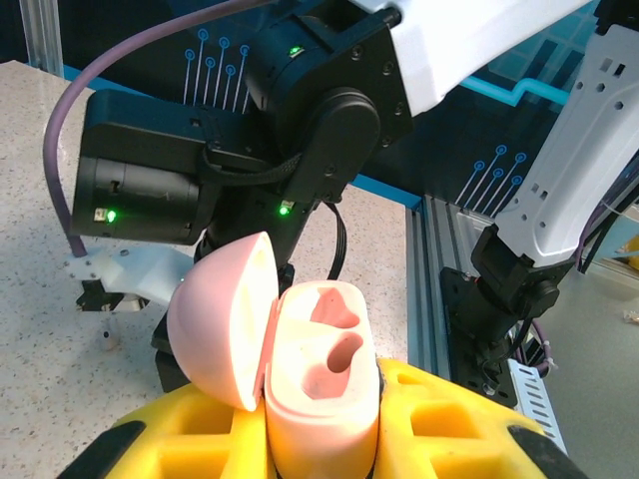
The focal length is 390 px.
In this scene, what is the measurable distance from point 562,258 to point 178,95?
25.93 inches

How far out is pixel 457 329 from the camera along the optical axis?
0.461 meters

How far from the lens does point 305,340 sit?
7.7 cm

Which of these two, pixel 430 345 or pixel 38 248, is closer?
pixel 38 248

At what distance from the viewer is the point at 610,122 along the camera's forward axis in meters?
0.277

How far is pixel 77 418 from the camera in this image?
0.915 feet

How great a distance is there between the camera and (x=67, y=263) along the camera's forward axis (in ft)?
0.777

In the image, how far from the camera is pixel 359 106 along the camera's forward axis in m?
0.163

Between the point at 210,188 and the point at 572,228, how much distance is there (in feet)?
1.038

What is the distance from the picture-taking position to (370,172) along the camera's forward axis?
72.6 cm

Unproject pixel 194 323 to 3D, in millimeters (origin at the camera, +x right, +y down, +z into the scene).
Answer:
(-20, 14, 63)

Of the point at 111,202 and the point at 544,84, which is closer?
the point at 111,202

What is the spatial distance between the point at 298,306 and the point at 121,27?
2.472 feet

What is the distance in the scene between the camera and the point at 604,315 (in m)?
0.603

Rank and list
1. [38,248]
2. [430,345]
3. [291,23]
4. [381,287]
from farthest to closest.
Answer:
[381,287] > [430,345] > [38,248] > [291,23]

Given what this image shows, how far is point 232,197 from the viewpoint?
0.211 m

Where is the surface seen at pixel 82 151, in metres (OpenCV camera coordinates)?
(-0.101, -0.037, 0.164)

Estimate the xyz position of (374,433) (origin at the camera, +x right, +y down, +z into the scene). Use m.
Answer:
(0.009, 0.033, 0.065)

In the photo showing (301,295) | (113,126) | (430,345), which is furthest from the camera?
(430,345)

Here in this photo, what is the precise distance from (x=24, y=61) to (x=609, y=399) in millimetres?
1020

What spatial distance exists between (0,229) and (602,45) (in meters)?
0.542

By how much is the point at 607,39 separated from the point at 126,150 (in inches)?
12.48

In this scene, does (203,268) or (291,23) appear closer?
(203,268)
